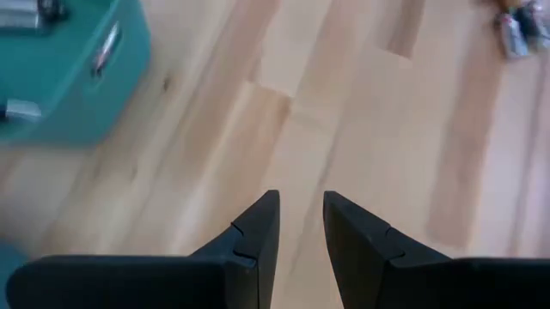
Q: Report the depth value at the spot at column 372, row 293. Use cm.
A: Around 6.4 centimetres
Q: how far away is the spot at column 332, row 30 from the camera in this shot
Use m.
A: Around 0.252 metres
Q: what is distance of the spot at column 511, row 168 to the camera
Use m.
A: Around 0.245 metres
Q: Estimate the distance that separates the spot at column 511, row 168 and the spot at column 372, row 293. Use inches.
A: Around 10.3 inches
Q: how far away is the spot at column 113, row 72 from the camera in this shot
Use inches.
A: Around 7.1 inches
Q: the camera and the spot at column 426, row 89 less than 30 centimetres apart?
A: Yep
